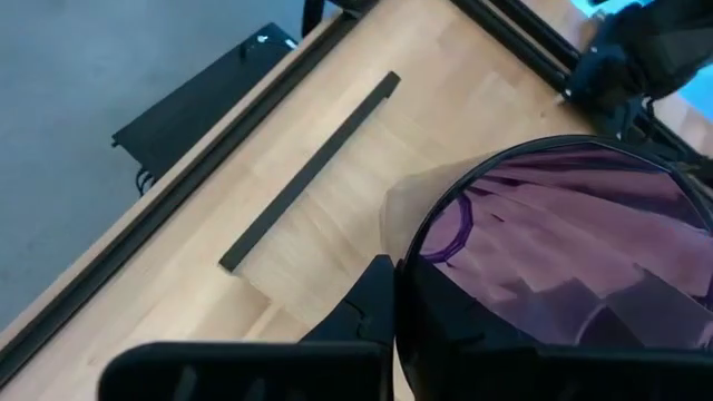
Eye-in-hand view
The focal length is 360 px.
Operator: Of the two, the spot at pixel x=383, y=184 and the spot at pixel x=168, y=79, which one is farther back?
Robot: the spot at pixel x=168, y=79
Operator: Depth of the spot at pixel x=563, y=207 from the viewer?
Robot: 135 millimeters
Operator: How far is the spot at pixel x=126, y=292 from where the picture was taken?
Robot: 369 millimeters
